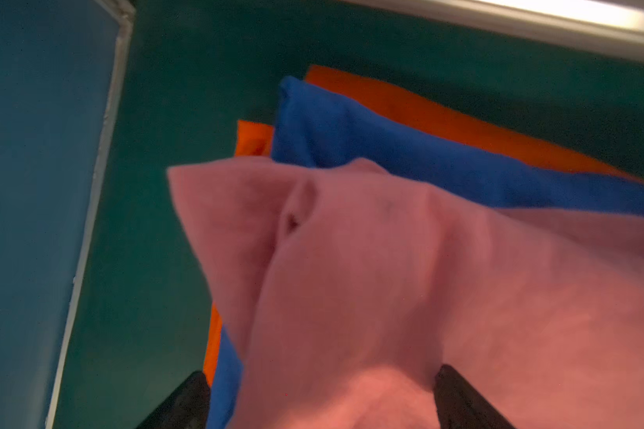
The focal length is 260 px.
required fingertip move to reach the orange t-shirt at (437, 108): 0.075 m to the right, 0.070 m up, 0.113 m forward.
